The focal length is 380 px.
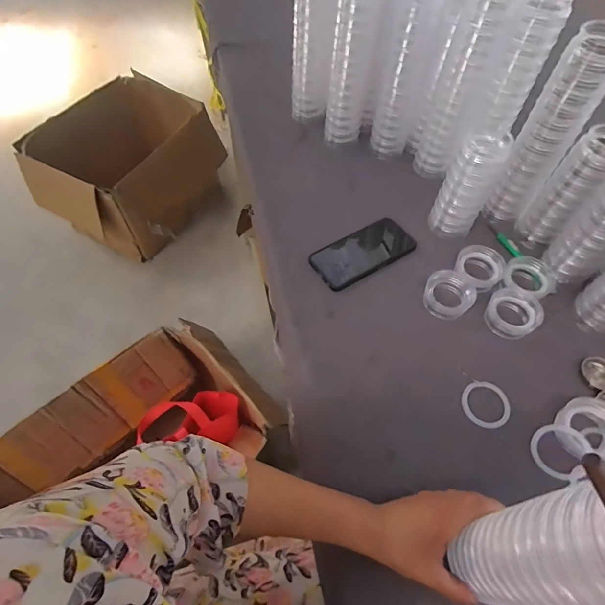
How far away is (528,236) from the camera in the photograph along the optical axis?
63.0 centimetres

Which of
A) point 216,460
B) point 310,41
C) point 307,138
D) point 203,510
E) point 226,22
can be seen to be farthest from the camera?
point 226,22

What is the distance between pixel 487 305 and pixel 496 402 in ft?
0.468

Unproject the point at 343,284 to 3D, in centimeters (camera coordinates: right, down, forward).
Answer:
(6.1, -2.8, 57.4)

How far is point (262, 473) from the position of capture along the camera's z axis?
38.5cm

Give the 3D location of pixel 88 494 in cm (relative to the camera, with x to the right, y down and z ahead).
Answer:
(-13.4, 12.1, 24.0)

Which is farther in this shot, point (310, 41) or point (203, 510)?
point (310, 41)

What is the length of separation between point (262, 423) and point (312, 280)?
38.0cm

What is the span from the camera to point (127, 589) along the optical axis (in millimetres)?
207

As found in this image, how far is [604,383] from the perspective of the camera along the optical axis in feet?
1.617

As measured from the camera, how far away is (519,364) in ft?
1.746

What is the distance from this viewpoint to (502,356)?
543mm

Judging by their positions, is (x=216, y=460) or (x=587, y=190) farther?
(x=587, y=190)

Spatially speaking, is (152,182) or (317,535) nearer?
(317,535)

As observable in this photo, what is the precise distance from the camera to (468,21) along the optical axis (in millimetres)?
525

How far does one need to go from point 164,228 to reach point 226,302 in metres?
0.360

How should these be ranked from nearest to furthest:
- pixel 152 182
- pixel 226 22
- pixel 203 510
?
pixel 203 510, pixel 226 22, pixel 152 182

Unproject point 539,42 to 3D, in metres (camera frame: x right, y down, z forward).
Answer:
(0.332, -0.364, 0.535)

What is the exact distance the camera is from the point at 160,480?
303 mm

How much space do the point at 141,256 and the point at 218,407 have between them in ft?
2.863

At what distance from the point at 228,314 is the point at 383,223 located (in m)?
0.959

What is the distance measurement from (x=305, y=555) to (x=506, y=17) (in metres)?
0.783

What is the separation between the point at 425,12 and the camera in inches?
22.05
